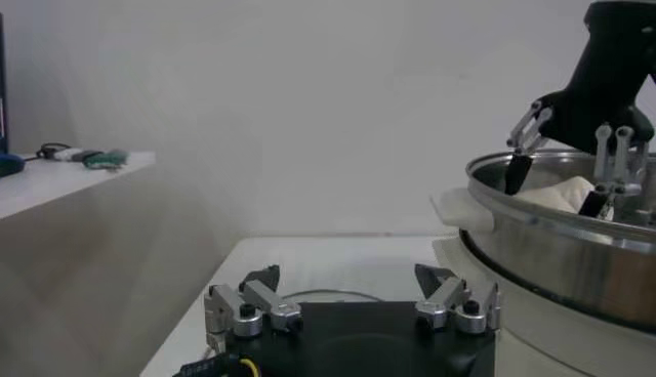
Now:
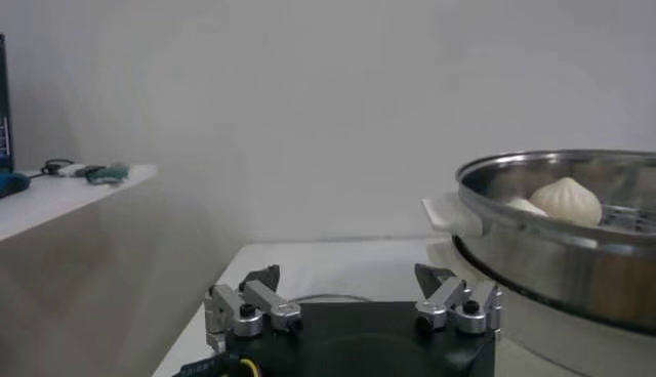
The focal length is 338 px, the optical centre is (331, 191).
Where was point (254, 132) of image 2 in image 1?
[257, 123]
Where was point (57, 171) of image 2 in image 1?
[54, 155]
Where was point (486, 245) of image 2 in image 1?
[497, 240]
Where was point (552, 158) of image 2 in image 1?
[565, 157]
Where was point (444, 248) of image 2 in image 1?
[451, 244]
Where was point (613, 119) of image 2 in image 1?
hidden
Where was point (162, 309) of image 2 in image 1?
[157, 300]
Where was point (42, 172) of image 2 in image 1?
[38, 155]
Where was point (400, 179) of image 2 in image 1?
[403, 175]
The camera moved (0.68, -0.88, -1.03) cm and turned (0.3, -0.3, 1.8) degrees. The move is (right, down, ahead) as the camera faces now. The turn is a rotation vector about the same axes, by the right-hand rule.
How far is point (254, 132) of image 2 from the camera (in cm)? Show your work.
Same point in image 1: (257, 123)
Lens distortion: small
With the camera's turn undone = (257, 123) rotated by (-0.3, 0.3, -1.8) degrees = (257, 127)
Shift in y = 127 - 132 = -5 px, too small to triangulate
Depth by eye ≈ 68.5 cm
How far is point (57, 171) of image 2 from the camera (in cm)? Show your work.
Same point in image 1: (54, 155)
Lens distortion: small
With the camera's turn undone = (54, 155) rotated by (-0.3, 0.3, -1.8) degrees = (56, 166)
Shift in y = 166 - 171 = -5 px, too small to triangulate
Depth by eye ≈ 57.4 cm
